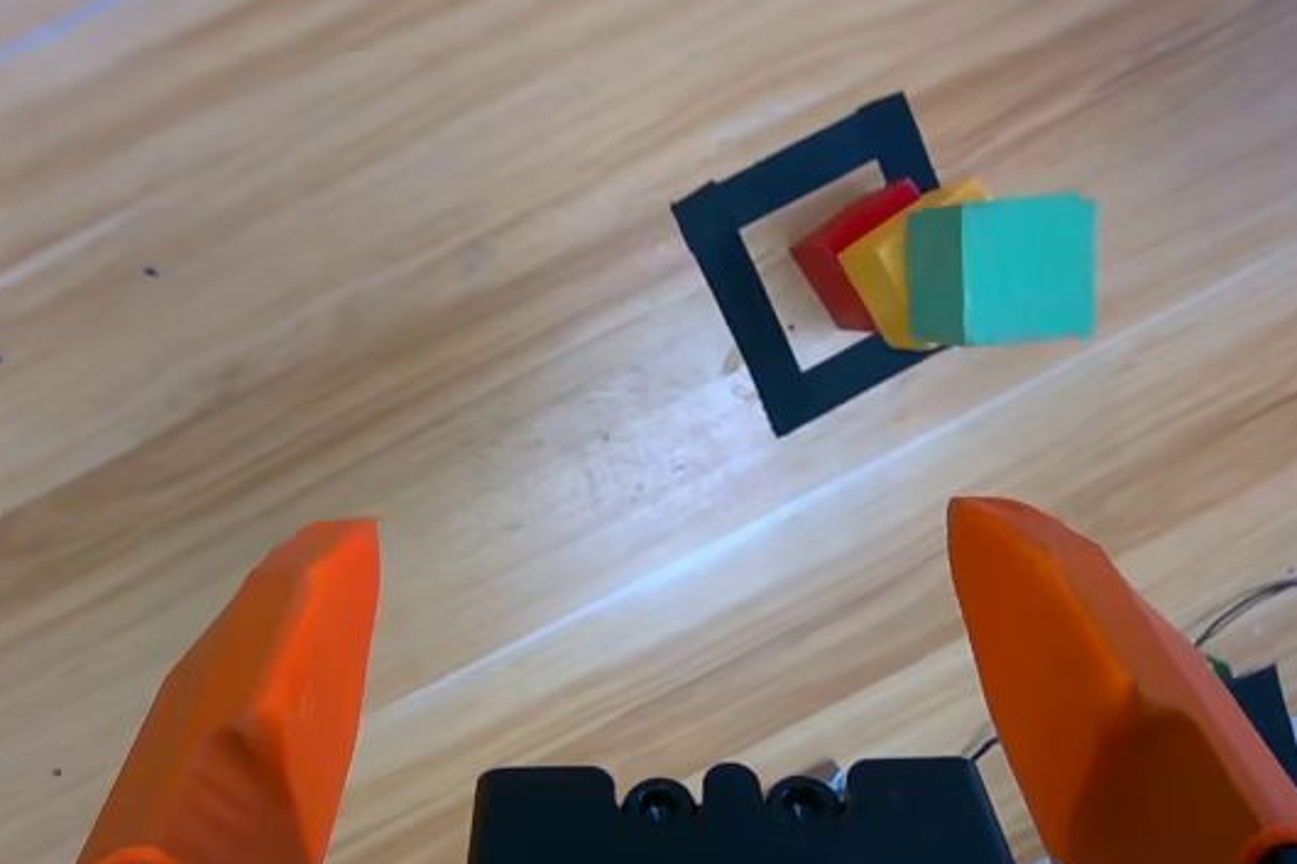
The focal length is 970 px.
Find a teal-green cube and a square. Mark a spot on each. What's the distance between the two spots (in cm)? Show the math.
Teal-green cube: at (997, 268), depth: about 27.2 cm
Square: at (879, 133), depth: about 37.9 cm
Offset in the image plane: about 7.8 cm
Depth offset = 37.9 - 27.2 = 10.7 cm
Total distance = sqrt(offset in the image plane^2 + depth offset^2) = sqrt(7.8^2 + 10.7^2) = 13.2 cm
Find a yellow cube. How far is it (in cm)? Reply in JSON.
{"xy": [879, 260], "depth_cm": 30.9}
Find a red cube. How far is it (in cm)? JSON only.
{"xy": [818, 250], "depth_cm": 35.4}
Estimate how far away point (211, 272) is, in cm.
36.4
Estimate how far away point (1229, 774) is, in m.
0.085
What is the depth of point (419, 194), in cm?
36.6
